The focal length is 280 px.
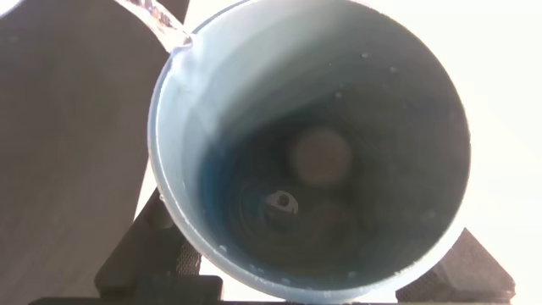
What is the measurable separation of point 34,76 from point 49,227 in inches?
6.77

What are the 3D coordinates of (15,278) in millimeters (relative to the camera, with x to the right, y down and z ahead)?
(-257, 124, 276)

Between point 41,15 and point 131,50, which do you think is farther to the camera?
point 131,50

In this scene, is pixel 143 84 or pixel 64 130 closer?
pixel 64 130

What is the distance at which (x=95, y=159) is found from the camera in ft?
1.015

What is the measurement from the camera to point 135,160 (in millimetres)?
393

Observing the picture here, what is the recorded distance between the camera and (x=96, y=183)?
33.2cm

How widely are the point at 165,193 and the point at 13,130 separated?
218 mm

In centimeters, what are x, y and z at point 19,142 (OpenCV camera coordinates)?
(-19.5, -1.0, 21.2)

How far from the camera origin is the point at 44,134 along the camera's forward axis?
0.231 metres

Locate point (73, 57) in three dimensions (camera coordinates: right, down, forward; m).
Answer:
(-0.160, -0.080, 0.223)

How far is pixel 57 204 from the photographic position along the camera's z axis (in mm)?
284

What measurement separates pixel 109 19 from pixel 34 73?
0.263 feet

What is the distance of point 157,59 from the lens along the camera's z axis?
33.1 centimetres

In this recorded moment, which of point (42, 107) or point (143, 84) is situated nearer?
point (42, 107)

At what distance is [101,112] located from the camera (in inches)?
11.21

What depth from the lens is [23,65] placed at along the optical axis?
18.9 centimetres

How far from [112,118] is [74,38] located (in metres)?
0.104

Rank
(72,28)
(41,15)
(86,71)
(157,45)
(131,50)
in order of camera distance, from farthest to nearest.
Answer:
(157,45) → (131,50) → (86,71) → (72,28) → (41,15)

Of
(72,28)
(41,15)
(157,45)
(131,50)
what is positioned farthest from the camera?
(157,45)

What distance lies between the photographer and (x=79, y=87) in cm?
24.3

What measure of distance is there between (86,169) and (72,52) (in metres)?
0.137

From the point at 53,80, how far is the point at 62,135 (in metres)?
0.056
